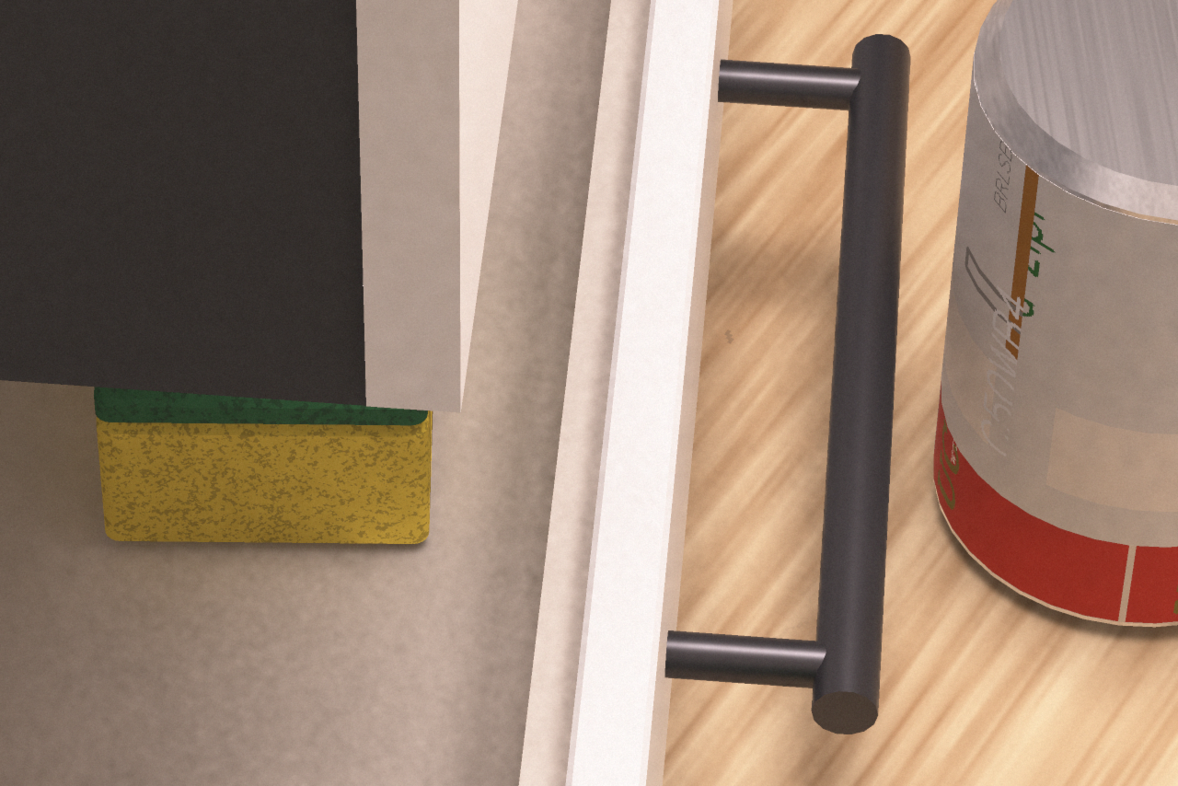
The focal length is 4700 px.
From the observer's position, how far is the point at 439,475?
864 millimetres

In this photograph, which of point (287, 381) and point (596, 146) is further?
point (596, 146)

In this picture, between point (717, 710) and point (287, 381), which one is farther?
point (717, 710)

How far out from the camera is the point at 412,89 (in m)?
0.555

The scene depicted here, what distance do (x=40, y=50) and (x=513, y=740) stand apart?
0.938 ft

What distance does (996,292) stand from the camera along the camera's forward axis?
0.820m

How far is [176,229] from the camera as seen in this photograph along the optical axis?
577mm

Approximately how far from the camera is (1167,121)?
79.4 centimetres

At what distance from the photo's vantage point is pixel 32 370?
0.597 m

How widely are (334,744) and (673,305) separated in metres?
0.105

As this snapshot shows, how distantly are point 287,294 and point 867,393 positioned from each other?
9.71 inches

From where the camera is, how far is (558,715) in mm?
735

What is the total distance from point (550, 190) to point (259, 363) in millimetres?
328

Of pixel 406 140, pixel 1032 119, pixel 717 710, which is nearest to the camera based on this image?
pixel 406 140

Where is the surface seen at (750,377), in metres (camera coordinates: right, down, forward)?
(0.031, -0.003, 0.904)

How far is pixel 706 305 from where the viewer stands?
0.918 metres

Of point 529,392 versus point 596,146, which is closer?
point 596,146

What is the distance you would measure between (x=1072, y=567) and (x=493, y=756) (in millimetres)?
113

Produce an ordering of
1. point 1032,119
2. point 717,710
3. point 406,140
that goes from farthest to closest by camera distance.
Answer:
point 717,710 → point 1032,119 → point 406,140

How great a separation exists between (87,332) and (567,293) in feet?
1.023

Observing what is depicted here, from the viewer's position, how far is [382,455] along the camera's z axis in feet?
2.731

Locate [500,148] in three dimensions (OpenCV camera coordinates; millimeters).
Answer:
(-17, -48, 926)

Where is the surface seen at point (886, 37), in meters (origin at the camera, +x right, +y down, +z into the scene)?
(0.056, -0.067, 0.880)
